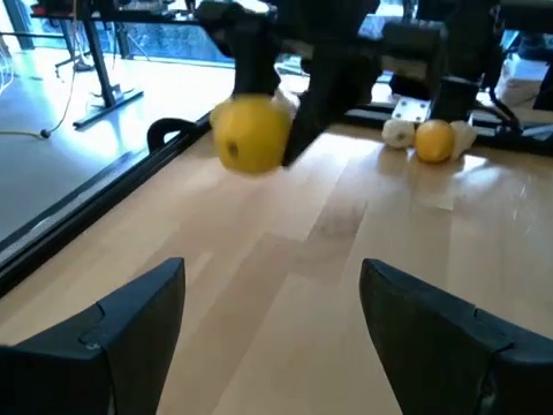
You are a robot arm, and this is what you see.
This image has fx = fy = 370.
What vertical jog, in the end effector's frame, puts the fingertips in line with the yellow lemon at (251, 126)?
up by 1.1 in
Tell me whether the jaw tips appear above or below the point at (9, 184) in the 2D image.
below
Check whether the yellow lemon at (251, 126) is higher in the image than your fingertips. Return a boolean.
true
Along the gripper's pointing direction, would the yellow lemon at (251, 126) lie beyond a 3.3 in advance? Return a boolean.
true
